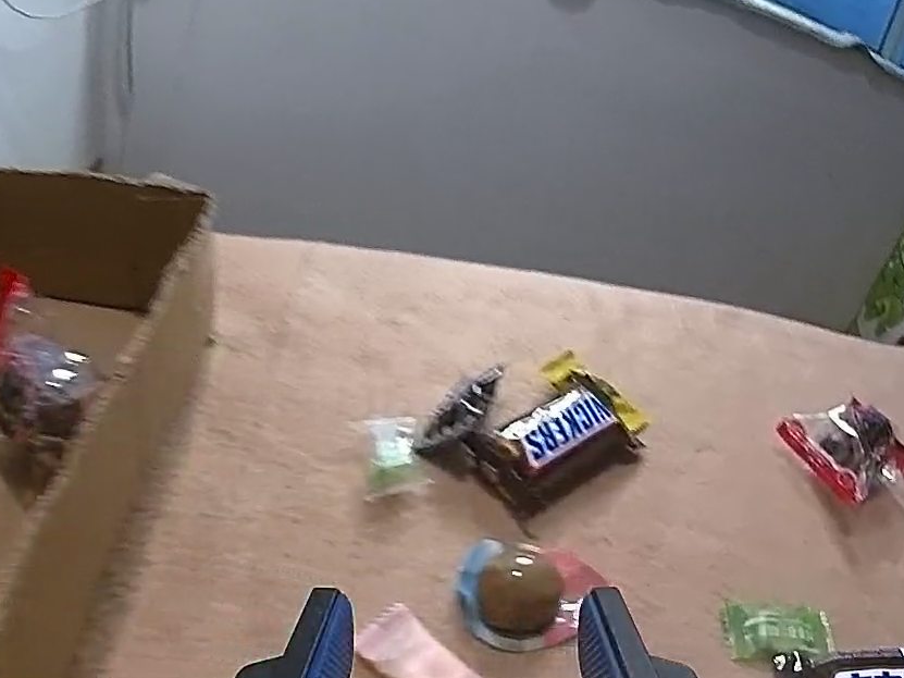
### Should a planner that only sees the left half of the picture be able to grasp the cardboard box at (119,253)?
Yes.

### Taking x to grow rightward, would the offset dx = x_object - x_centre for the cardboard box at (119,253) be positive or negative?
Negative.

